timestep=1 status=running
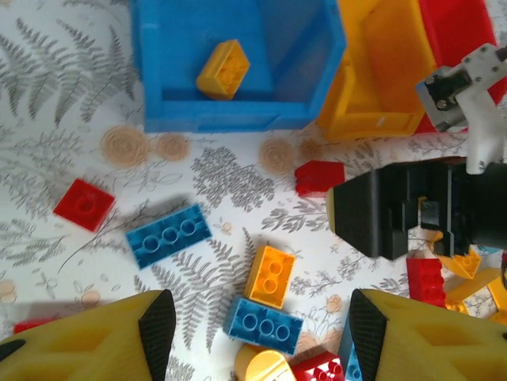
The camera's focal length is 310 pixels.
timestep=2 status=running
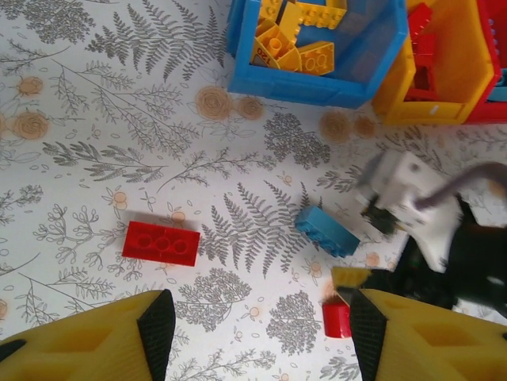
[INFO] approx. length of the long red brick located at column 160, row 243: 6.4 centimetres
